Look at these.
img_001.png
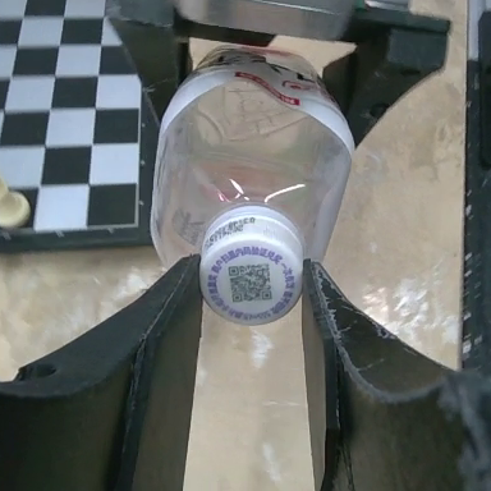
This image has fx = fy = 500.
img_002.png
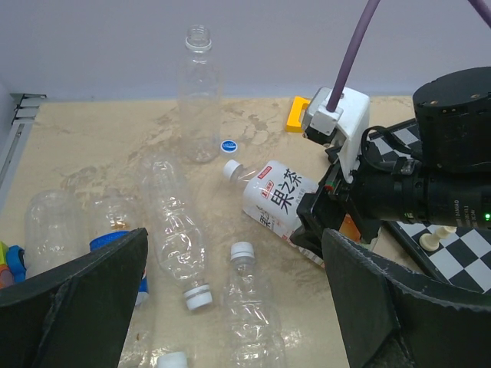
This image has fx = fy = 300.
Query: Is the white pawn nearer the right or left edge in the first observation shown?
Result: Left.
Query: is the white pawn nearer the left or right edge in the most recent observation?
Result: Right.
